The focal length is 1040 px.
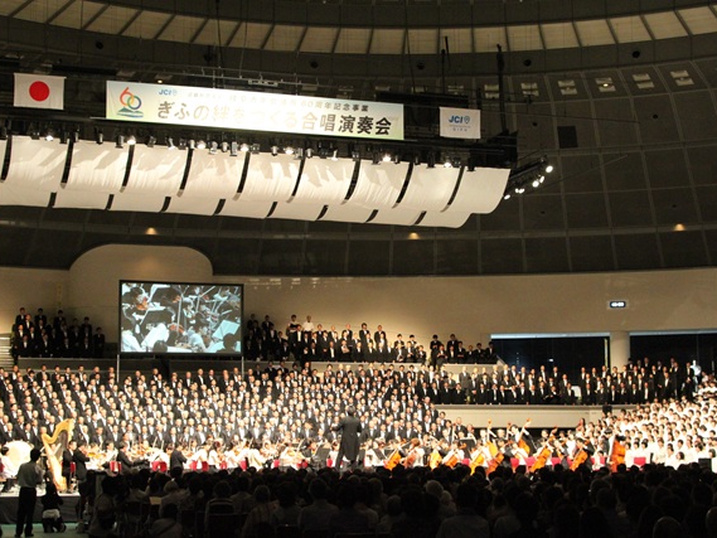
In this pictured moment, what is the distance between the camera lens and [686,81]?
3103 centimetres

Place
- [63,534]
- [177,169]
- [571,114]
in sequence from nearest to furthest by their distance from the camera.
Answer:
[63,534] → [177,169] → [571,114]

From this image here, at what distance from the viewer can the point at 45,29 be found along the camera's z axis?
27.6 m

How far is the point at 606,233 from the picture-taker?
117ft

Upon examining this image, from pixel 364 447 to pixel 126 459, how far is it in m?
6.23

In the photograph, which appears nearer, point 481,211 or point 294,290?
point 481,211

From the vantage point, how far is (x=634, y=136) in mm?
33285

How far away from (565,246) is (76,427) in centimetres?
1849

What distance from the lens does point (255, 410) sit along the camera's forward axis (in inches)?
1082

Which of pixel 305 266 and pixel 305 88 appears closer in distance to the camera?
pixel 305 88

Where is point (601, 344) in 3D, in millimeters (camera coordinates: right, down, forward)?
(8699, 2704, 37005)

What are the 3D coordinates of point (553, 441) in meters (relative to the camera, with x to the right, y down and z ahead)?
(4.87, 4.31, 25.83)

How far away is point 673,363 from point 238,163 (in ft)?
52.7

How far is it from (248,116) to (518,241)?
1568 cm

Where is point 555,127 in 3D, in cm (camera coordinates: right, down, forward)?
(638, -458, 3361)

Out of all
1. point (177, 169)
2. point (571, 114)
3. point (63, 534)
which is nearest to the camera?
point (63, 534)

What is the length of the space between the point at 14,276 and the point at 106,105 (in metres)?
12.8

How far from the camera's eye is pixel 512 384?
32437 millimetres

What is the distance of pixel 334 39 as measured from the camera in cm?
3005

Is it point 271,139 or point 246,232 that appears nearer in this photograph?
point 271,139

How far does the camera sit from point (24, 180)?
23019mm

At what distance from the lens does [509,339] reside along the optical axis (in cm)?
3750

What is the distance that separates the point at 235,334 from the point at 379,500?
2140 centimetres
